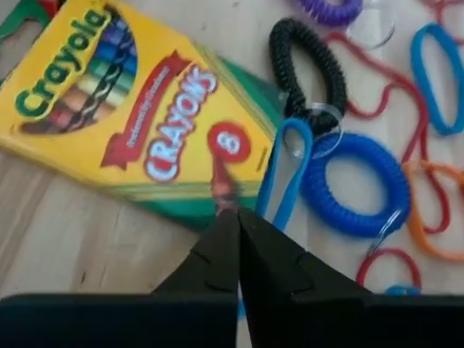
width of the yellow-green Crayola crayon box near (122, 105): 9.5cm.
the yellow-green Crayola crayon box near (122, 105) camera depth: 12.1cm.
